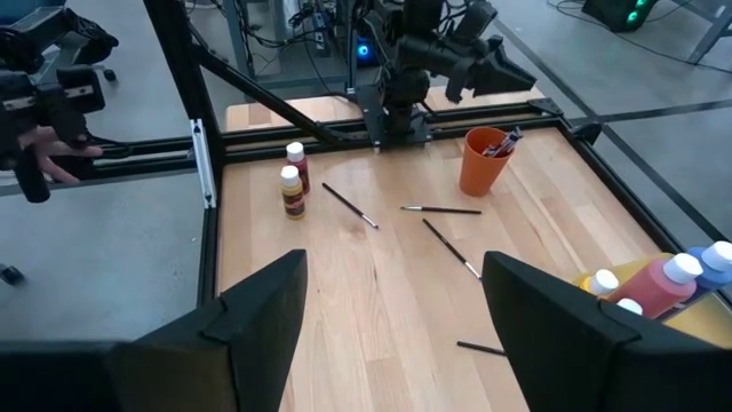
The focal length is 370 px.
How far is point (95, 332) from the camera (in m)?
1.320
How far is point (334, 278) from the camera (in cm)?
56.4
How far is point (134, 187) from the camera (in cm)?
177.5
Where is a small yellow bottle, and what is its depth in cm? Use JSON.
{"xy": [293, 195], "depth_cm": 58.9}
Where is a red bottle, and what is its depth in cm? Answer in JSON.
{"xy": [661, 285], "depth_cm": 41.9}
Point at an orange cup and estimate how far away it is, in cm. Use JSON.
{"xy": [482, 167], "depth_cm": 62.0}
